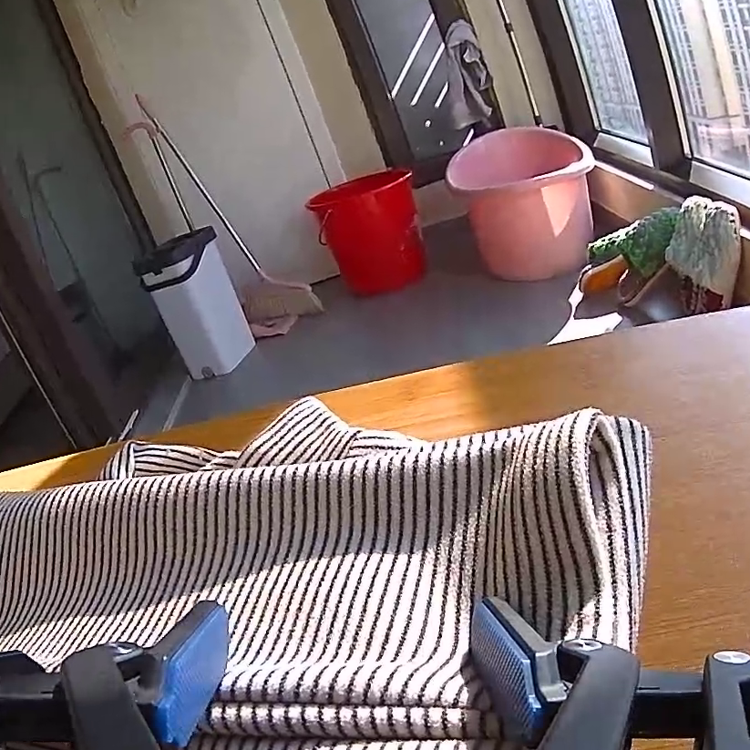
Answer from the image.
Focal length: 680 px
### Going by the photo, to move the red bucket @ (366, 219) to where the white bin @ (184, 276) is, would you go right or left?
left

### I need to know whether the red bucket @ (366, 219) is narrow enough for fingers that open to 0.2 meters. Is it?
No.

### If the pink bucket @ (498, 190) had to go to where the white bin @ (184, 276) is, what would the move be in the camera's left/right, up/down and forward/back directions? Give it in metres.
left: 0.822; down: 0.200; forward: 0.121

